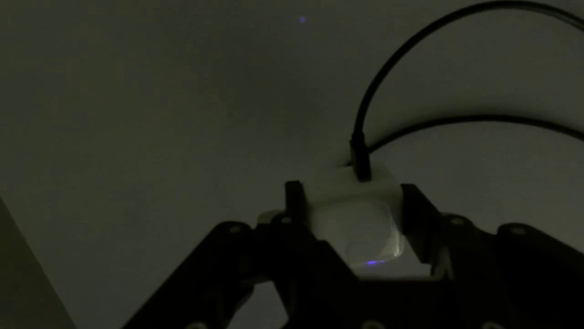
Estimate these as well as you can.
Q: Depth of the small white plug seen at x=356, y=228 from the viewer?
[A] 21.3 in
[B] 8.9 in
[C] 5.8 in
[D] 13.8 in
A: [C] 5.8 in
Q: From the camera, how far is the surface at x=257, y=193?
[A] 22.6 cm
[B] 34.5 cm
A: [A] 22.6 cm
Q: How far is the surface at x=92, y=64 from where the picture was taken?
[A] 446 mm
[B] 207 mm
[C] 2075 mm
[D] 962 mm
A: [B] 207 mm
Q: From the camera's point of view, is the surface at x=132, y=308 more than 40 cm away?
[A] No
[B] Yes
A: [A] No
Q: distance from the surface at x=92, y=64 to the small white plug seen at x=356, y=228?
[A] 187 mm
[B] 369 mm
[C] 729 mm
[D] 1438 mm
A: [A] 187 mm
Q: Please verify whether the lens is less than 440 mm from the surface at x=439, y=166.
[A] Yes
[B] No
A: [A] Yes
